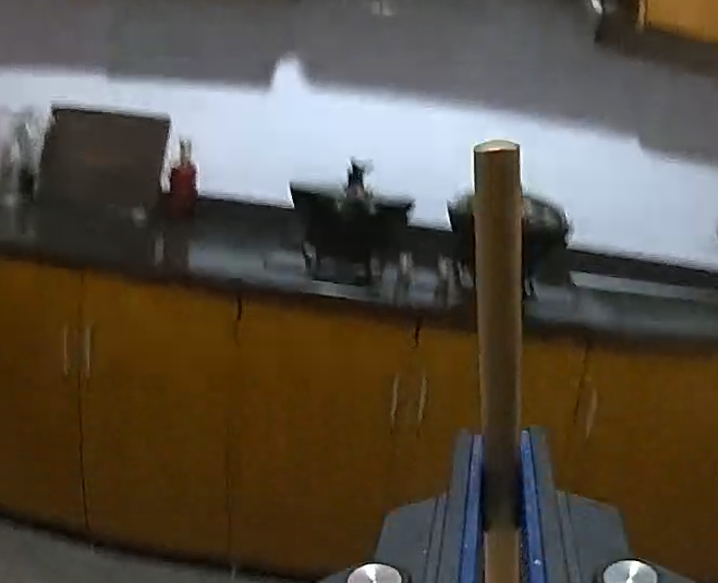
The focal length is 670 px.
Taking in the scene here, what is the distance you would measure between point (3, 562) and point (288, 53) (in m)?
1.569

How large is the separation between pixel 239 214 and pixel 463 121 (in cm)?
70.0

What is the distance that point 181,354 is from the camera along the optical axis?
143.5cm

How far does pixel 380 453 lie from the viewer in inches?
57.41

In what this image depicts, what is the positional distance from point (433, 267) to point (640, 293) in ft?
2.127

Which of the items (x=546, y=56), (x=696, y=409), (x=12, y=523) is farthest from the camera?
(x=546, y=56)

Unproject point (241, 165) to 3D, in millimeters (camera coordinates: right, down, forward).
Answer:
(-350, -361, 1920)

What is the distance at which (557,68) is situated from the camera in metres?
1.835

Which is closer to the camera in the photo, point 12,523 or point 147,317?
point 147,317

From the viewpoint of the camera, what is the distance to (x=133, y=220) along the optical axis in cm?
182.2

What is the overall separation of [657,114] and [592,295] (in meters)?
0.653

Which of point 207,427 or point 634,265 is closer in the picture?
point 207,427

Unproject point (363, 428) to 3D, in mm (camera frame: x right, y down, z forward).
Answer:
(4, 297, 1449)

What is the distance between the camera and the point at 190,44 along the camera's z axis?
187.1cm

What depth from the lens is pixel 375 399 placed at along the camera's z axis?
1.436 metres

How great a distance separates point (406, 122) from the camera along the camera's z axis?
1.882 m

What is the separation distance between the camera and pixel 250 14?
6.071 ft
